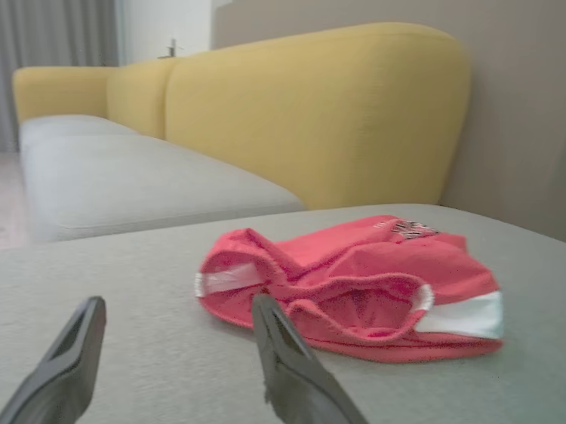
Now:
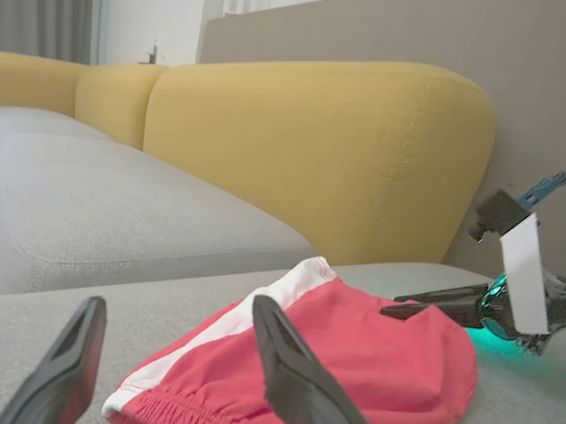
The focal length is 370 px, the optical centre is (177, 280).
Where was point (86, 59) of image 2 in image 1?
[115, 61]
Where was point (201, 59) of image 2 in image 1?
[214, 45]
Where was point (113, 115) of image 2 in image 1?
[138, 110]
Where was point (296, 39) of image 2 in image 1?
[294, 13]
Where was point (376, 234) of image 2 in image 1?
[356, 183]
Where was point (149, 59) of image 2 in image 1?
[169, 53]
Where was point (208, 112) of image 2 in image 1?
[214, 95]
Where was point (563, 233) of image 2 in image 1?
[545, 162]
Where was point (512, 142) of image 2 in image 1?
[490, 82]
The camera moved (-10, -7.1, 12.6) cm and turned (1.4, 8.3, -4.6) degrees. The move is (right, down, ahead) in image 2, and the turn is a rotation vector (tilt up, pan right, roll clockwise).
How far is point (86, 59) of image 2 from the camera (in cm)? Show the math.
In image 1: (115, 61)
Lens distortion: small
Without the rotation = (115, 61) rotated by (-1.4, -8.3, 4.6) degrees = (78, 60)
Shift in x = 78 - 86 = -8 px, too small to triangulate
Depth ≈ 321.6 cm
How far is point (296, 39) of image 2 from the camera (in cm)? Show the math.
In image 1: (294, 13)
Lens distortion: too large to triangulate
Depth ≈ 119.0 cm
